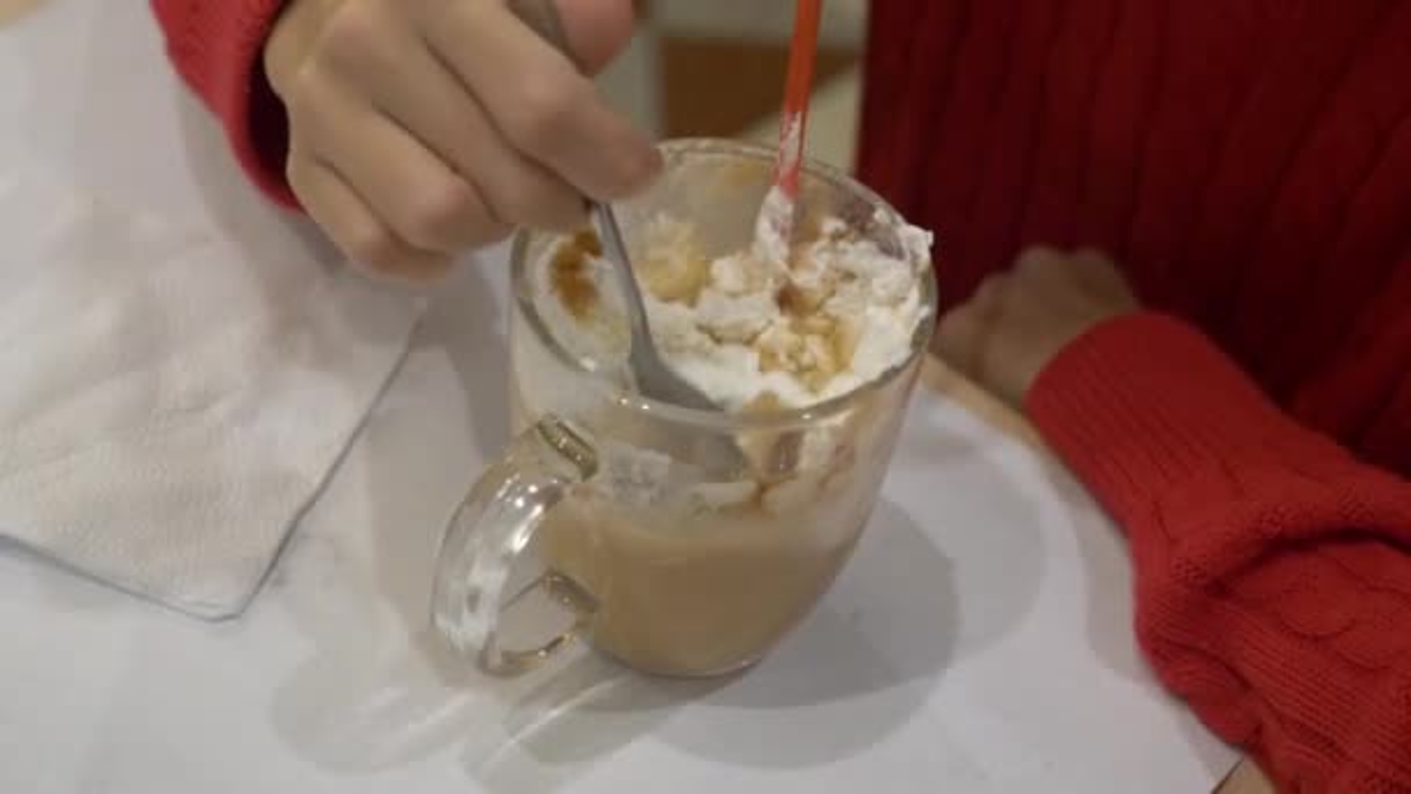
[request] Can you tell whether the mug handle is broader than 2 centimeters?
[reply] yes
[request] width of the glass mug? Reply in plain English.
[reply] It's about 7.6 centimeters across.
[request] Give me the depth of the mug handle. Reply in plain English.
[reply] 40.7 centimeters or so.
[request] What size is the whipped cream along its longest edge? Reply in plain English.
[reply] About 8.0 centimeters.
